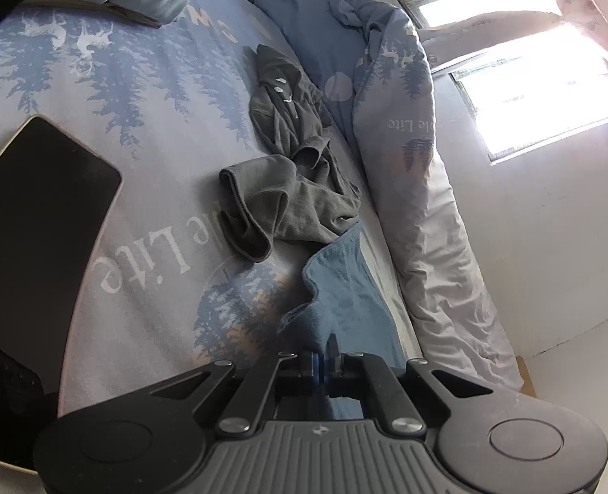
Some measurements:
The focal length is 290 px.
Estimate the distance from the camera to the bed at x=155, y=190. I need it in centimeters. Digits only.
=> 17.2
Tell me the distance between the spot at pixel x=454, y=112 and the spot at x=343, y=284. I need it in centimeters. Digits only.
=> 116.3
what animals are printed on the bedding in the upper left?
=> White deer or reindeer
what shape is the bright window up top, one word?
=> Rectangular
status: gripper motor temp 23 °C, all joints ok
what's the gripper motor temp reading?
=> 23 °C
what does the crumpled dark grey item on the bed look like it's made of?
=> It looks like soft fabric.
